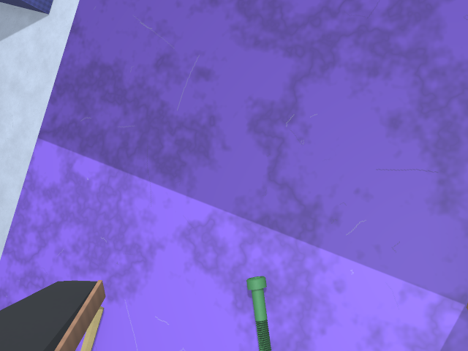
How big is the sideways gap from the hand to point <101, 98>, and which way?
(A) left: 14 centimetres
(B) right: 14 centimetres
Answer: (A) left: 14 centimetres
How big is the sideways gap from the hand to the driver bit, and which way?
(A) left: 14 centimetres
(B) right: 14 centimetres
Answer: (A) left: 14 centimetres
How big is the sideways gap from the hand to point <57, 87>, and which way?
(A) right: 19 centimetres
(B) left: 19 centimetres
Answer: (B) left: 19 centimetres
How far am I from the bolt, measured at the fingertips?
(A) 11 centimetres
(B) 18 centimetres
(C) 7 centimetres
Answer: (B) 18 centimetres
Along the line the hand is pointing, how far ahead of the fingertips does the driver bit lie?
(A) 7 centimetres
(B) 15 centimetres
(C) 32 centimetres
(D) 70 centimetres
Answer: (B) 15 centimetres
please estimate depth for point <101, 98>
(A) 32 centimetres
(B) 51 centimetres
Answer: (A) 32 centimetres
